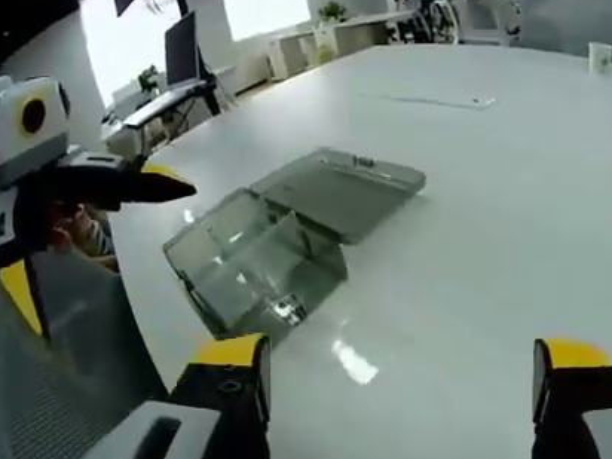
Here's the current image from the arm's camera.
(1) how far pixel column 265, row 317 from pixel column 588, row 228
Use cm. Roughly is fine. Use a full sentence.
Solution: distance from pixel column 265, row 317 to pixel column 588, row 228 is roughly 28 centimetres
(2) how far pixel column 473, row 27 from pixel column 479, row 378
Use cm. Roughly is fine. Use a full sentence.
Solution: distance from pixel column 473, row 27 to pixel column 479, row 378 is roughly 238 centimetres
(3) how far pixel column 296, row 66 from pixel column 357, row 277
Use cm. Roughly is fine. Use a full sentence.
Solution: distance from pixel column 296, row 66 to pixel column 357, row 277 is roughly 486 centimetres
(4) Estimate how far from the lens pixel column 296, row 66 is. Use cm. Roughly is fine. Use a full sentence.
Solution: Relative to the camera, pixel column 296, row 66 sits at a depth of 440 centimetres.
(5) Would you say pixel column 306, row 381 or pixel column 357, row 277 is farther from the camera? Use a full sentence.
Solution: Comparing how far pixel column 306, row 381 and pixel column 357, row 277 are from the camera, the farther is pixel column 357, row 277.
